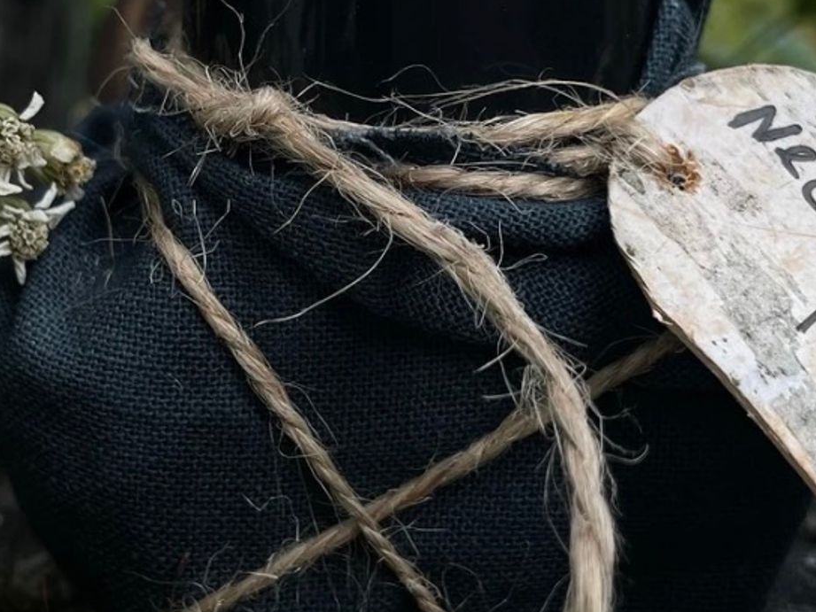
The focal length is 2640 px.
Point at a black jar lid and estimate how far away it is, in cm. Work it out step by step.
Position in the image: (421, 11)
Edges: (183, 7), (648, 18)
Size in the image = sqrt((648 - 183)**2 + (18 - 7)**2) = 465 px
Actual size ~ 4.2 cm
Distance = focal length * actual size / size in the image = 2640 * 4.2 / 465 = 23.8 cm
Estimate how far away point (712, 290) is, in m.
0.233
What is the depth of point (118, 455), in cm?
24.4
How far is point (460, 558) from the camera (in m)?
0.247
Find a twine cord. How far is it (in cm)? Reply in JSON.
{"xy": [548, 393], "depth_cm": 22.8}
